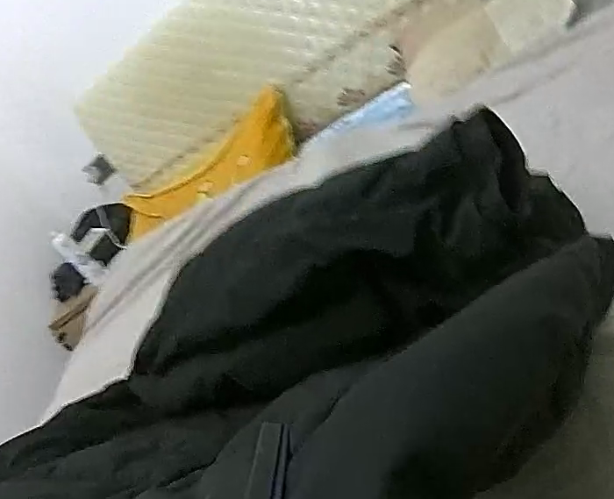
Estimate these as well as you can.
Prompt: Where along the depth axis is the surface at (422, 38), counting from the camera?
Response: About 111.4 centimetres.

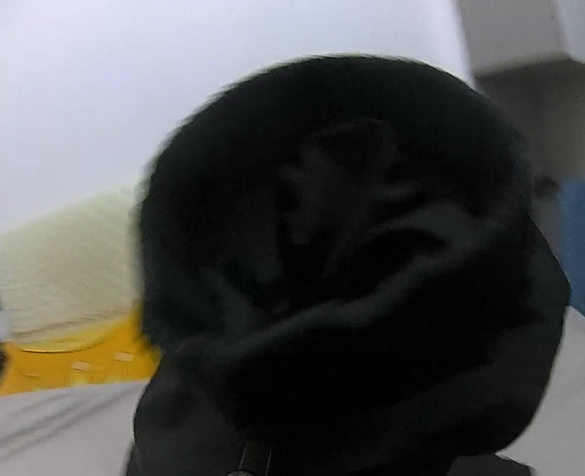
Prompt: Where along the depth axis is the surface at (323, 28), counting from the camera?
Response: About 108.3 centimetres.

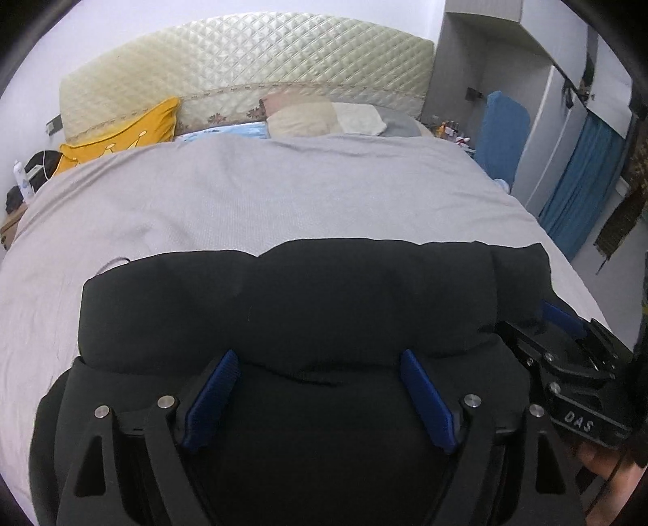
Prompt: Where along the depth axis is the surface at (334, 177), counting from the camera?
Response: About 51.3 centimetres.

